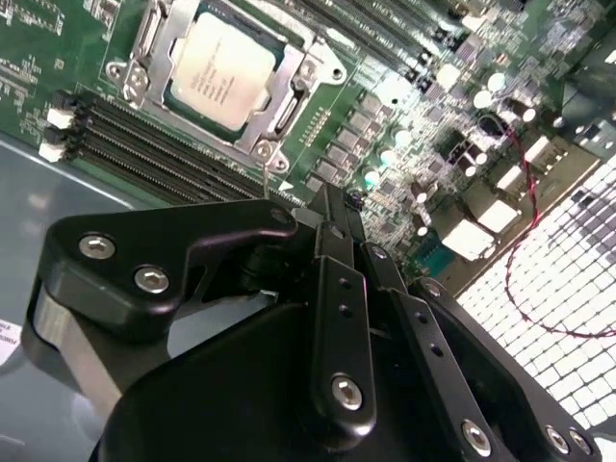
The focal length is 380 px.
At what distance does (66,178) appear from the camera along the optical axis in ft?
0.685

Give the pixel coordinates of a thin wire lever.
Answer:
[265,175]

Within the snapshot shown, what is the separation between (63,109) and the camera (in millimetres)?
184

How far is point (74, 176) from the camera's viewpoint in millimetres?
212

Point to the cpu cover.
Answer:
[290,96]

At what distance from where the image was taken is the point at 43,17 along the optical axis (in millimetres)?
176

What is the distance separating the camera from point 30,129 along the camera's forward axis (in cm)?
20.4

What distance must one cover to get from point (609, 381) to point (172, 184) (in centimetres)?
21.4

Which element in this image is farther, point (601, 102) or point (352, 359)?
point (601, 102)

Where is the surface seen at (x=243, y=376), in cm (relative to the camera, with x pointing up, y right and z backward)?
(-2.6, -1.1, -6.6)

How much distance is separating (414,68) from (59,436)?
200 mm

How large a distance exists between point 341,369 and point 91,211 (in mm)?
184

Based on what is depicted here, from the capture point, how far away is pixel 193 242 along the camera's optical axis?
0.084 metres

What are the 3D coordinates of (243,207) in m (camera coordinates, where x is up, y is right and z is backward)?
(0.006, -0.017, -0.106)

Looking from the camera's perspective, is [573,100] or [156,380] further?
[573,100]

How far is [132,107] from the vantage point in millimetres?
196

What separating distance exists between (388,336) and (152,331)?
5.4cm

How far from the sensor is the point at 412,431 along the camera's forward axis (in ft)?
0.228
